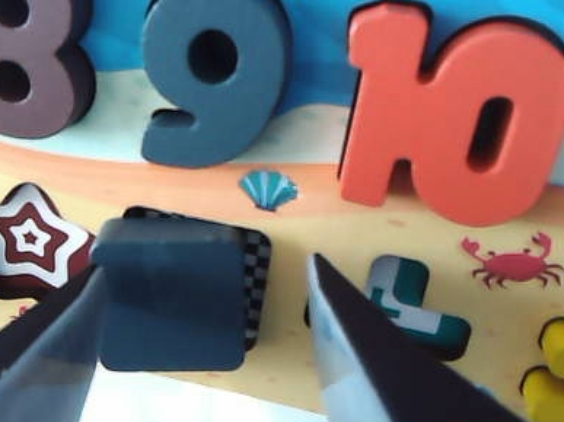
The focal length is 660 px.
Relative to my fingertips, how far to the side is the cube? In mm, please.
7 left

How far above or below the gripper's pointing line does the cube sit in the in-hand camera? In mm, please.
4 down

